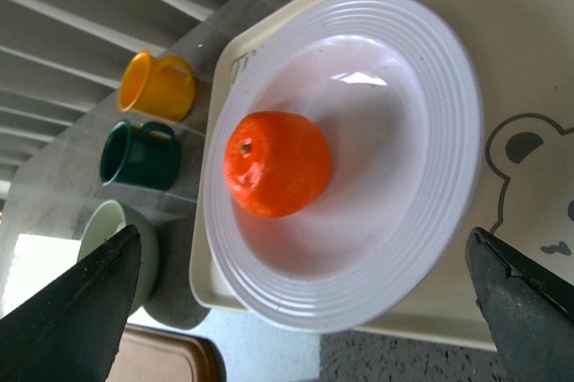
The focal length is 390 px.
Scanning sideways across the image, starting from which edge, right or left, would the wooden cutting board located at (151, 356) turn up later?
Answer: right
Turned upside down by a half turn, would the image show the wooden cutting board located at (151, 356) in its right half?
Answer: yes
